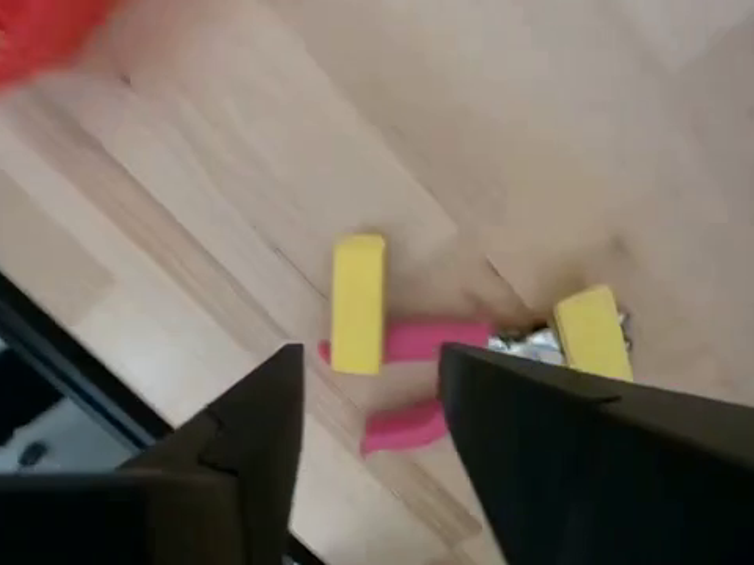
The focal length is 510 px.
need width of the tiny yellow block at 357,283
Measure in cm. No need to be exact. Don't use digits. Two centimetres
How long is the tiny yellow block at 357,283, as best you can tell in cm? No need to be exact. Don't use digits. Six centimetres
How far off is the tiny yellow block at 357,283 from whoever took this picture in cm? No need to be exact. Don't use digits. Twenty-one centimetres
